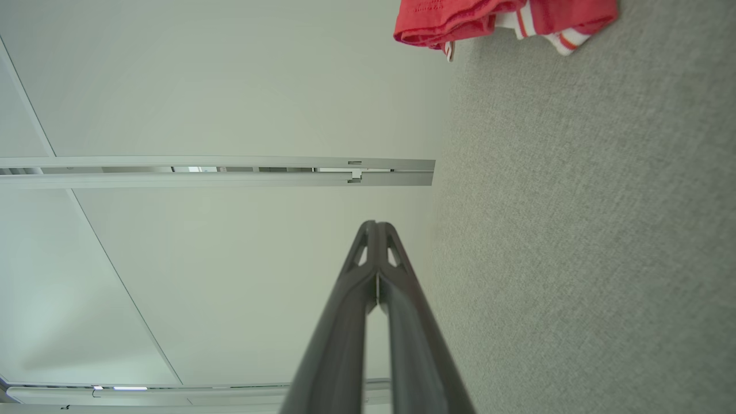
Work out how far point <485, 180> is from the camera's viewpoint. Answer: ~10.0 inches.
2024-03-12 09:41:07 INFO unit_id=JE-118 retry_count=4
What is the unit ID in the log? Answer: The unit ID is JE-118.
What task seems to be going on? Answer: Handling a piece of clothing
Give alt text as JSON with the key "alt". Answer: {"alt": "Gripper over a grey surface with red and white fabric near the edge"}
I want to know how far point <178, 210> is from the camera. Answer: ~25.9 inches.
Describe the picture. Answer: A dark two-fingered gripper points over a speckled grey surface with folded red and white striped fabric on it, next to pale wall panels with metal frames.
